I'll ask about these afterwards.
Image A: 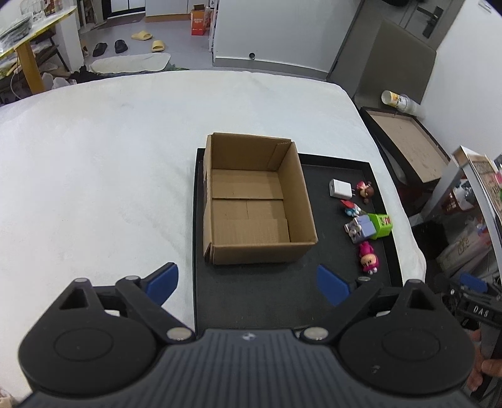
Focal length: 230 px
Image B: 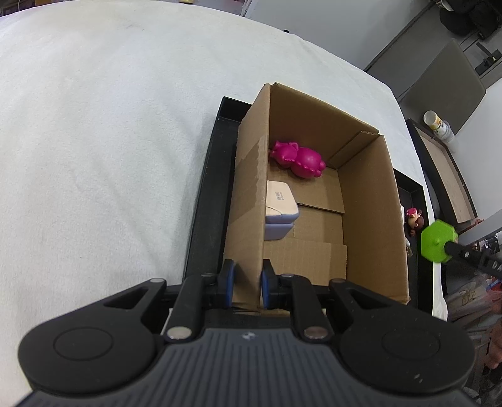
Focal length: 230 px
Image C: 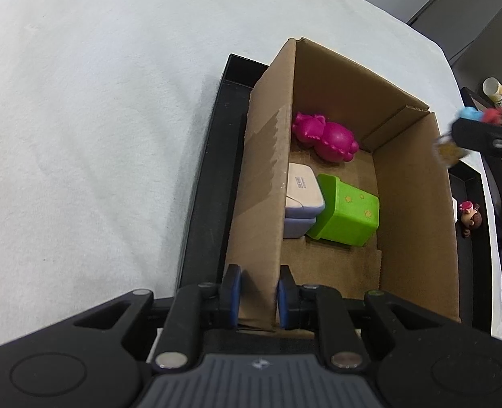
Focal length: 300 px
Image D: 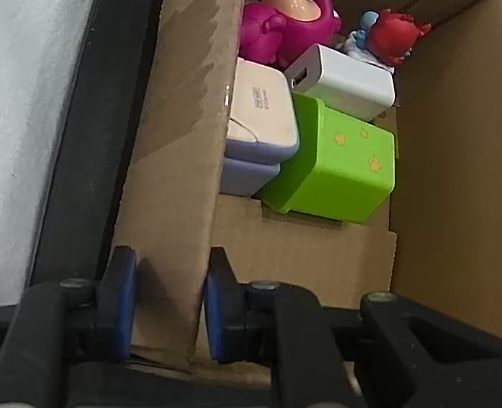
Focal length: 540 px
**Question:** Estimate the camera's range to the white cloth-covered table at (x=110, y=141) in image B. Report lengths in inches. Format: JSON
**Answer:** {"answer_in": 8.8}

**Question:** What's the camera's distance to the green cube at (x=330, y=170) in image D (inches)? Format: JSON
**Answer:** {"answer_in": 8.8}

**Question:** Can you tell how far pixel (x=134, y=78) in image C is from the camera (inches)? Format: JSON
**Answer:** {"answer_in": 9.9}

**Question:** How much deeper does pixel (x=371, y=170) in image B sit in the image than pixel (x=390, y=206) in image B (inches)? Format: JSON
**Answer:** {"answer_in": 1.3}

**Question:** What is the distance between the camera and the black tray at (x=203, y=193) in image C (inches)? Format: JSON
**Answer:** {"answer_in": 9.3}

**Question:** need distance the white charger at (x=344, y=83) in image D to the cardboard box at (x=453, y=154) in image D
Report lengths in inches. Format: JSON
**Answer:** {"answer_in": 2.7}

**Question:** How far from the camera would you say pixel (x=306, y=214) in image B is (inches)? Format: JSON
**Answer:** {"answer_in": 10.5}

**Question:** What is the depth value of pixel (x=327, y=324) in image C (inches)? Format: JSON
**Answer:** {"answer_in": 3.0}

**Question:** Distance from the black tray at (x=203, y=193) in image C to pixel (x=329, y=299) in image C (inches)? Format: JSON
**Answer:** {"answer_in": 6.5}

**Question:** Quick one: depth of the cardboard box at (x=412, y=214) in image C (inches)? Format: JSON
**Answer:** {"answer_in": 9.2}

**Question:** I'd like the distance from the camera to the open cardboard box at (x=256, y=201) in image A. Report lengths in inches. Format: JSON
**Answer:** {"answer_in": 17.1}

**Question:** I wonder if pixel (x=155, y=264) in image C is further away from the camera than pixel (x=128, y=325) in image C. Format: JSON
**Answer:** {"answer": true}

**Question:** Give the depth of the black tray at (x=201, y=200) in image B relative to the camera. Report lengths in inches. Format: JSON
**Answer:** {"answer_in": 9.3}

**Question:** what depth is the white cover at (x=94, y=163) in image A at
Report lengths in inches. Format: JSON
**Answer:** {"answer_in": 16.9}

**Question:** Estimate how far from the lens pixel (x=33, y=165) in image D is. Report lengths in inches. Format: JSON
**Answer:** {"answer_in": 8.4}

